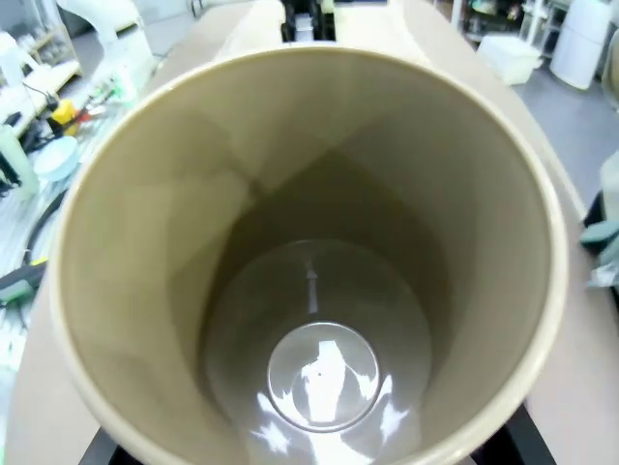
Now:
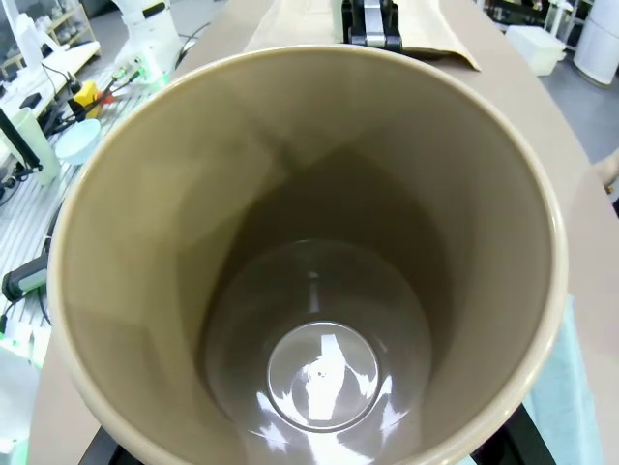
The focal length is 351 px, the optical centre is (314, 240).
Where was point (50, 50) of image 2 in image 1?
[31, 69]
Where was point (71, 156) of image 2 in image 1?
[49, 173]
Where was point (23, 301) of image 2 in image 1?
[4, 311]
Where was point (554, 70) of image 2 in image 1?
[530, 78]
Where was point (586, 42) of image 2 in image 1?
[563, 48]
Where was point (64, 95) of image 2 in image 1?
[44, 114]
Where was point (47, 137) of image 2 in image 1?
[27, 154]
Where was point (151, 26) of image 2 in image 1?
[125, 46]
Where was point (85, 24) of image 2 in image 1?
[68, 44]
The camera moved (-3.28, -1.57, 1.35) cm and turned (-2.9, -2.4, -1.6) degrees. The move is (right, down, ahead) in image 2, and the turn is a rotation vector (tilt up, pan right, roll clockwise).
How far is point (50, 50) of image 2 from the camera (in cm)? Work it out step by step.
In image 1: (31, 69)
Lens distortion: too large to triangulate
Depth by eye ~ 85.6 cm
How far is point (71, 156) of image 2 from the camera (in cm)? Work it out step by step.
In image 1: (49, 173)
Lens distortion: too large to triangulate
Depth by eye ~ 56.5 cm
